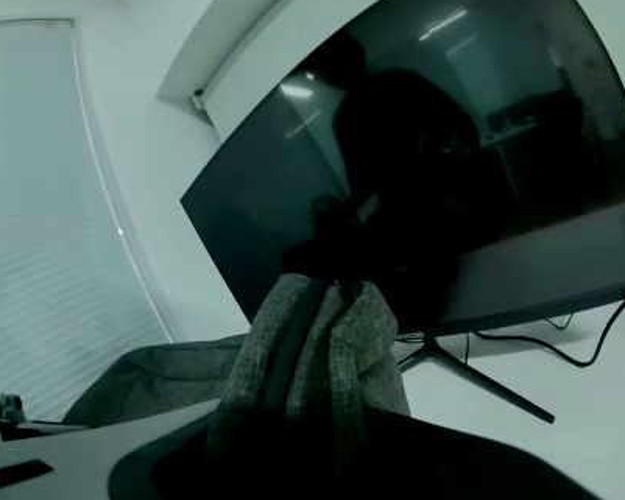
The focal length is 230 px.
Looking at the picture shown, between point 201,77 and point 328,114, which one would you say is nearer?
point 328,114

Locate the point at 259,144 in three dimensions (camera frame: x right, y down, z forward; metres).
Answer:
(-0.067, -0.142, 0.299)

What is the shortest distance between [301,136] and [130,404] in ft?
1.353

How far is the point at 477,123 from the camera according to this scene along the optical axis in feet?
0.601

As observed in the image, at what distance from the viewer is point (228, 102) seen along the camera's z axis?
2.412 ft

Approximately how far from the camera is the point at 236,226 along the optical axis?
37.3 centimetres

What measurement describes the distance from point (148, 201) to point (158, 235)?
10.9 cm

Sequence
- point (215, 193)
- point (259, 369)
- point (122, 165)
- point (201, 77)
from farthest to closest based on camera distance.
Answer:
point (201, 77)
point (122, 165)
point (215, 193)
point (259, 369)

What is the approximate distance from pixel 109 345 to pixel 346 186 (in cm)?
60.1

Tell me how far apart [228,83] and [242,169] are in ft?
2.078

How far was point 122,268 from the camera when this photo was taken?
49.1 centimetres

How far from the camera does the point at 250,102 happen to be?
27.26 inches

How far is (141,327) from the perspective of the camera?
0.477m

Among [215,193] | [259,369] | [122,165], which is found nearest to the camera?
[259,369]

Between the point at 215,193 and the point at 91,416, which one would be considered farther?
the point at 215,193

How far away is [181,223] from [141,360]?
1.496ft

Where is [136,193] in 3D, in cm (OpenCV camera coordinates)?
(-48.4, -17.3, 55.4)

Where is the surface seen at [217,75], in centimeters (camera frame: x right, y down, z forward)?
(-31.9, -64.2, 72.7)

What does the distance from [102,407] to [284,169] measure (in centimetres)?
40.6

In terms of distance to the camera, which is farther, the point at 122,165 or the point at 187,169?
the point at 187,169

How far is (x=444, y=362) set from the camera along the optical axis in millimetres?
319

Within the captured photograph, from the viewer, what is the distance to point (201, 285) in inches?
24.41

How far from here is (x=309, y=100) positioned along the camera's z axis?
9.79 inches
